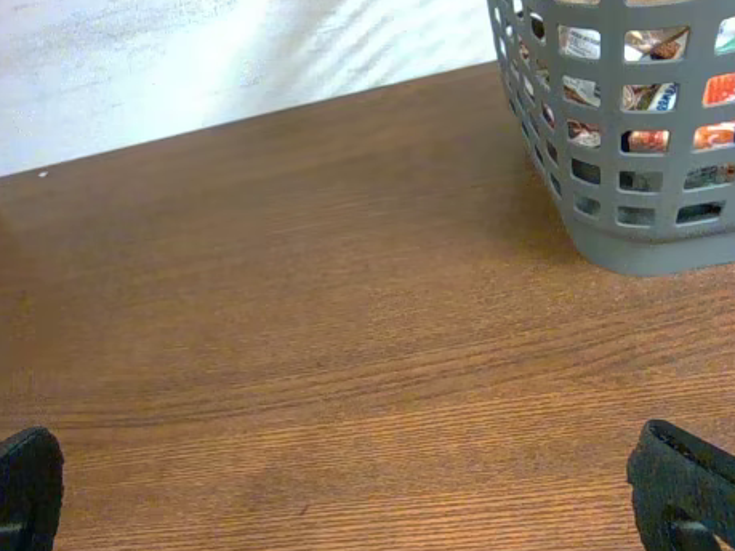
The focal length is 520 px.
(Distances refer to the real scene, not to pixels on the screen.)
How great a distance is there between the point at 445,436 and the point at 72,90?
0.584m

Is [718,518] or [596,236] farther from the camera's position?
[596,236]

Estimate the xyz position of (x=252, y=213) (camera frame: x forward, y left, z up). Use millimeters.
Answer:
(452, 100, 53)

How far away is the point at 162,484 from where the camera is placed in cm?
27.4

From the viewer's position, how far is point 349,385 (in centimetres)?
29.3

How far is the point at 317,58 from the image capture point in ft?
1.874

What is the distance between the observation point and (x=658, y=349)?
26.2 centimetres

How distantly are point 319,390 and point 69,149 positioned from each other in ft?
1.756

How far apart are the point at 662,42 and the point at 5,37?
64.0cm

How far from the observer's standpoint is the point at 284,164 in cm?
50.2

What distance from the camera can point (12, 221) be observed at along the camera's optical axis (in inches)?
21.92

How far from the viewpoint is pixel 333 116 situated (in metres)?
0.557

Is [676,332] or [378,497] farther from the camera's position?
[676,332]

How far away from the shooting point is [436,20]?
0.545 meters

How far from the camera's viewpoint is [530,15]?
245mm

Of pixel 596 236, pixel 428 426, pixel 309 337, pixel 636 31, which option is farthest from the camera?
pixel 309 337

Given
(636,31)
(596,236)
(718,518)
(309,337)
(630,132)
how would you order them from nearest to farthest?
(718,518)
(636,31)
(630,132)
(596,236)
(309,337)

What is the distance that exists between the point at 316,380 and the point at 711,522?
24.2 cm

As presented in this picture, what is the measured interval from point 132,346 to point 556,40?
0.319m

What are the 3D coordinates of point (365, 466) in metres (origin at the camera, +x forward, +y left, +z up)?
(0.254, 0.001, -0.093)

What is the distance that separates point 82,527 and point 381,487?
0.158 m

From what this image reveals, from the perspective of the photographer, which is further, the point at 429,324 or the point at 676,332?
the point at 429,324

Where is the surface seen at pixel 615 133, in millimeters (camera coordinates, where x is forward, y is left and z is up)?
(232, -112, 64)
